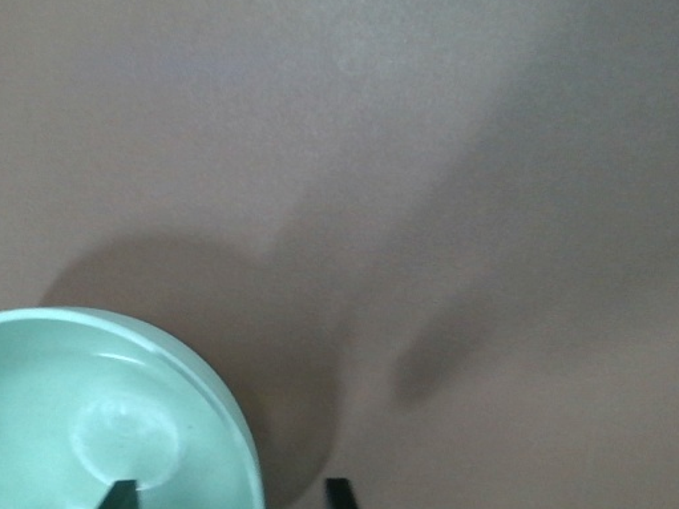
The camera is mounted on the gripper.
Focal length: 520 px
How far left or right of the fingertips is the green bowl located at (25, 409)? Tell me briefly. -> About 0.079 m to the left.
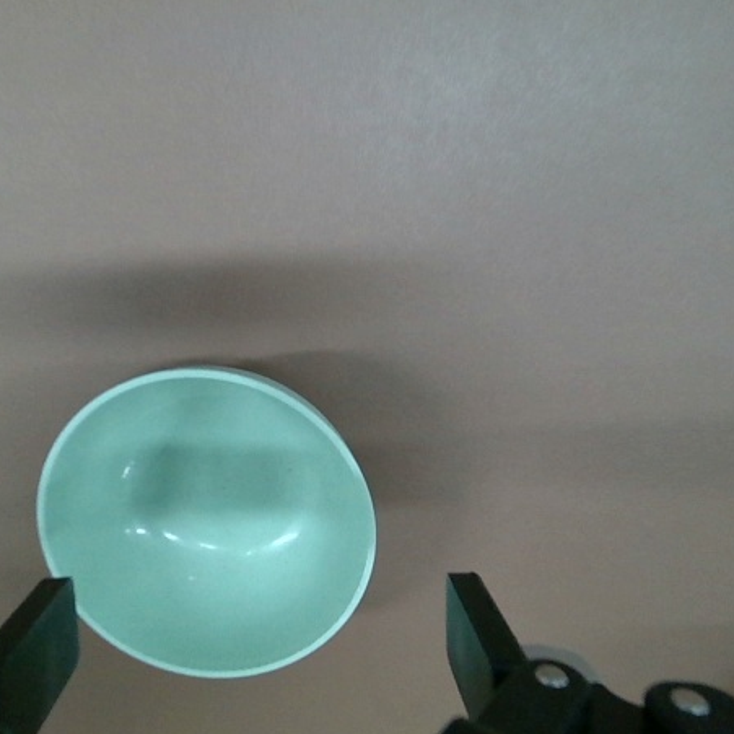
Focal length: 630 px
How far left or right of the fingertips is the green bowl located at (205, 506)? Tell me briefly. -> About 0.036 m to the left.
